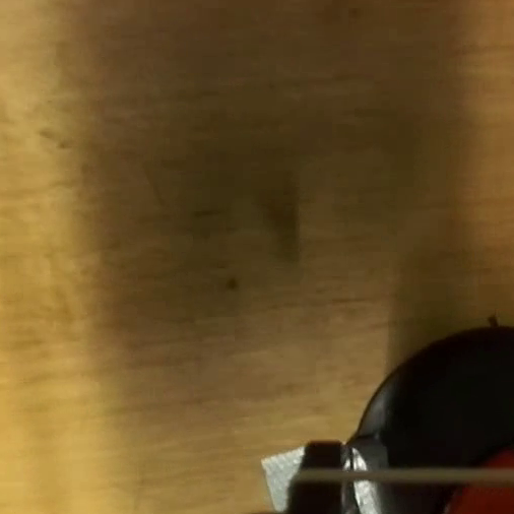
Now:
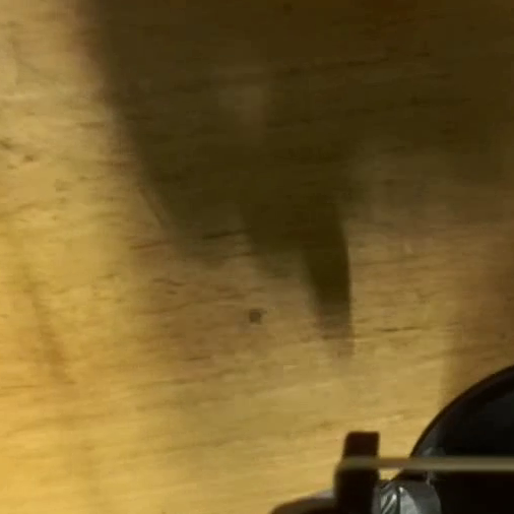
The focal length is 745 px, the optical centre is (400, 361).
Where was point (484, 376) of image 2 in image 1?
[422, 345]
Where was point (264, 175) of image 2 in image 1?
[243, 165]
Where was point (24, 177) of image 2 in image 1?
[57, 160]
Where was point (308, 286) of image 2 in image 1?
[276, 260]
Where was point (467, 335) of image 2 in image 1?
[406, 308]
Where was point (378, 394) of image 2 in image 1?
[333, 359]
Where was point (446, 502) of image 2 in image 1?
[393, 460]
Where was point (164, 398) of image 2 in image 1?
[152, 357]
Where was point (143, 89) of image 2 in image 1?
[154, 95]
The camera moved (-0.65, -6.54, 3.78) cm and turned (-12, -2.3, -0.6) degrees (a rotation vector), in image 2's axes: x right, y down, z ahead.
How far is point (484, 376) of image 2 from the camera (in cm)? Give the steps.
Match in image 1: (422, 345)
Lens distortion: small
Without the rotation = (422, 345) rotated by (12, 2.3, 0.6) degrees = (454, 186)
Shift in y = 186 - 376 = -190 px
Pixels from centre = 186 - 361 = -175 px
Depth = (focal length * move down - pixels from centre * move ahead) / shift = (745 * (-6.54) - (-175) * 3.78) / (-190) = (-4872.3 - (-661.5)) / (-190) = -4210.8 / (-190) = 22.2 cm
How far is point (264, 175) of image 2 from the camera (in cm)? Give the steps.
Match in image 1: (243, 165)
Lens distortion: small
Without the rotation = (243, 165) rotated by (12, 2.3, 0.6) degrees = (266, -14)
Shift in y = -14 - 175 = -189 px
Pixels from centre = -14 - 361 = -375 px
Depth = (focal length * move down - pixels from centre * move ahead) / shift = (745 * (-6.54) - (-375) * 3.78) / (-189) = (-4872.3 - (-1417.5)) / (-189) = -3454.8 / (-189) = 18.3 cm
